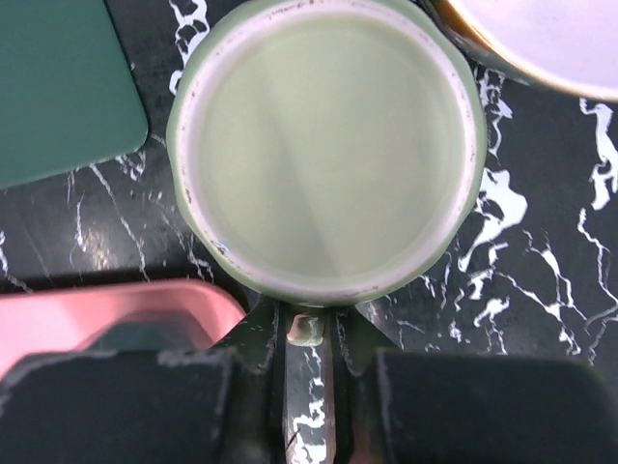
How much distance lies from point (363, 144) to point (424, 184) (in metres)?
0.017

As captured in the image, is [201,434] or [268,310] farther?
[268,310]

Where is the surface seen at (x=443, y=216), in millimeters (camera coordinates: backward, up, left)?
(-91, 5, -31)

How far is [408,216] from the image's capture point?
90 millimetres

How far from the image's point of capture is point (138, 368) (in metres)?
0.034

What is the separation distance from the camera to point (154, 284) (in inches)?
7.88

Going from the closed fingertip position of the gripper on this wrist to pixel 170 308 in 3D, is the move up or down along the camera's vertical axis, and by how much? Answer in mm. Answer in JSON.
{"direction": "down", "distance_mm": 21}

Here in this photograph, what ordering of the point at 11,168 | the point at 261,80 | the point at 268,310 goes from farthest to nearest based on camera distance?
1. the point at 11,168
2. the point at 268,310
3. the point at 261,80

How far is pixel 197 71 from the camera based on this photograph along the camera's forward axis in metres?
0.082

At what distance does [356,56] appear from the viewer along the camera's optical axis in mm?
82

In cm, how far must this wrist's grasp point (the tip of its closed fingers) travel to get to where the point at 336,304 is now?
4.8

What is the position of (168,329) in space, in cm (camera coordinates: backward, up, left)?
(-20.0, -4.9, 7.7)

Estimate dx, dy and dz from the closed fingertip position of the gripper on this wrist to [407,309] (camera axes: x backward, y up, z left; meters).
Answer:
(-0.067, -0.023, -0.056)

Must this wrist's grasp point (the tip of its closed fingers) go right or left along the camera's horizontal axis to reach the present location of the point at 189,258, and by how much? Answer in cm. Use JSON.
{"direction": "left", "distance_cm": 6.6}

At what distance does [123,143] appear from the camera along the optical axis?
18.7 cm

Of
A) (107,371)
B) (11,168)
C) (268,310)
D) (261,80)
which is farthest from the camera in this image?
(11,168)

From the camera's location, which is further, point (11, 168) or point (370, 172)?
point (11, 168)

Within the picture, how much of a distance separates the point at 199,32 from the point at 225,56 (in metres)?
0.109

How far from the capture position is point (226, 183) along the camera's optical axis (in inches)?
3.50

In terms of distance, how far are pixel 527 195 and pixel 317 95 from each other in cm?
15.5

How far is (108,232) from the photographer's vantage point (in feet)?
0.671

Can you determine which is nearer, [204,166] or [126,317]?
[204,166]

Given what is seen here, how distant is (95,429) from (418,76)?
0.084m

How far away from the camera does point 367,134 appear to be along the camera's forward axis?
0.085 metres

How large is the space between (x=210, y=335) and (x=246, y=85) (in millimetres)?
169

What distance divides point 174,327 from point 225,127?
0.149 metres

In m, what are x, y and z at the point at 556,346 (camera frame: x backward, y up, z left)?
(-0.222, -0.065, -0.145)
